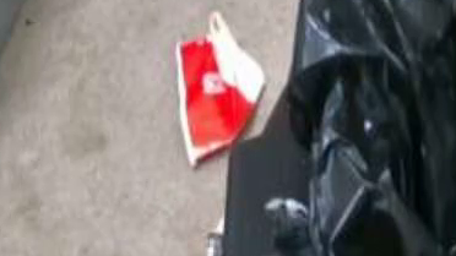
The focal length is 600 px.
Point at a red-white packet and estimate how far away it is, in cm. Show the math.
Pixel: (220, 76)
Edge pixels: (179, 90), (262, 84)
Size in pixels = √((262 − 179)² + (90 − 84)²) = 83 px
Physical size ≈ 9.6 cm
Depth = focal length × physical size ÷ size in pixels = 600 × 9.6 ÷ 83 = 69.4 cm
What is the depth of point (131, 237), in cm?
60.8
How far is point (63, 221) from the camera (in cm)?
63.6
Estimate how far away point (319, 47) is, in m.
0.12
